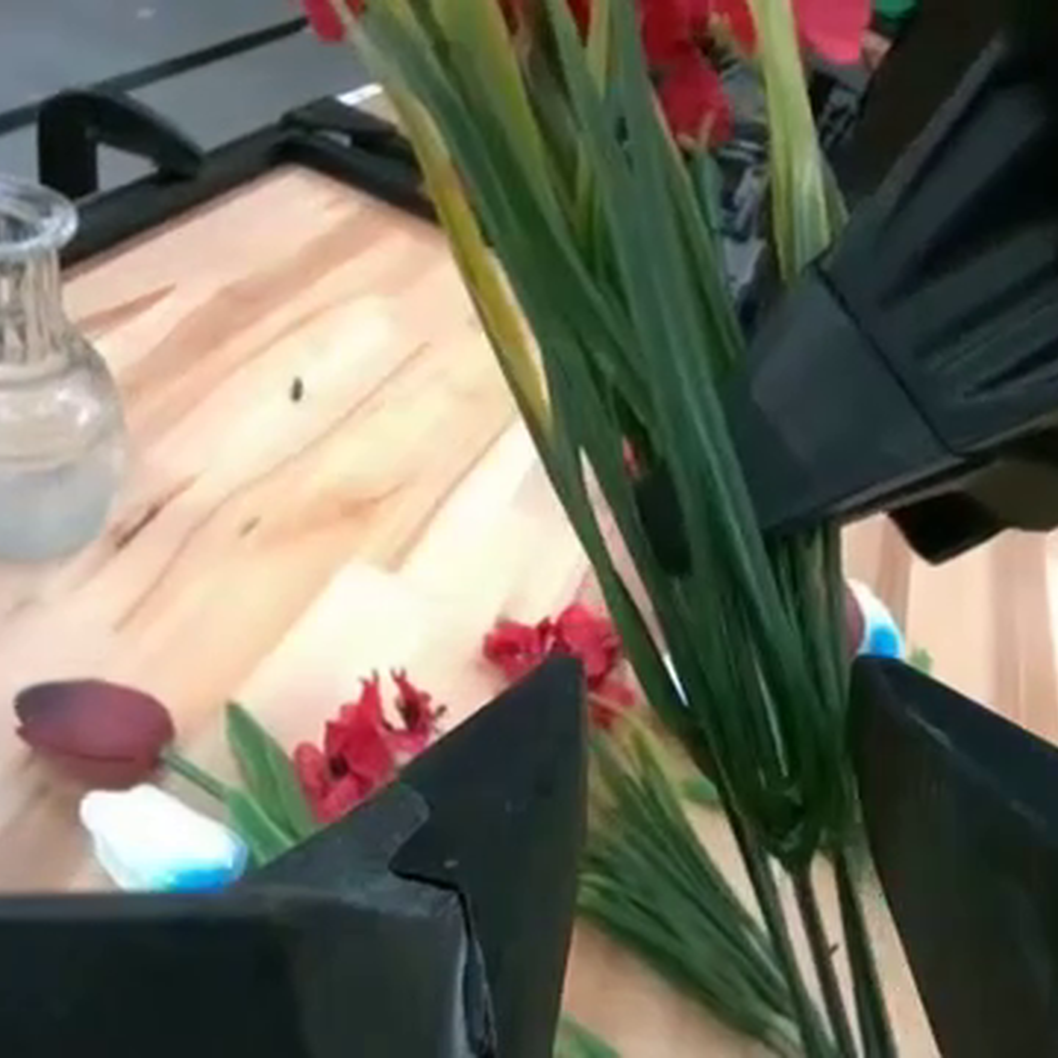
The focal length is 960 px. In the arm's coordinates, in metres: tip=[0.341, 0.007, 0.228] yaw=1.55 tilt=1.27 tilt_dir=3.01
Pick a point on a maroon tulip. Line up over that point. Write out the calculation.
Maroon tulip: at (89, 721)
Spot straight below the gripper: (720, 703)
Offset right in the picture ≈ -0.123 m
Offset up in the picture ≈ 0.124 m
Picture right, in the arm's axes = (cos(yaw), sin(yaw)) = (cos(1.55), sin(1.55)) = (0.021, 1.000)
Picture up, in the arm's axes = (-sin(yaw), cos(yaw)) = (-1.000, 0.021)
Move = offset right · picture right + offset up · picture up = -0.123 · (0.021, 1.000) + 0.124 · (-1.000, 0.021) = (-0.127, -0.120) m
Goal = tip + move = (0.341, 0.007) + (-0.127, -0.120) = (0.214, -0.113) m
Distance to move = √((-0.127)² + (-0.120)²) = 0.175 m
Already lined up (within 0.02 m)? 0.175 ≥ 0.02, so no
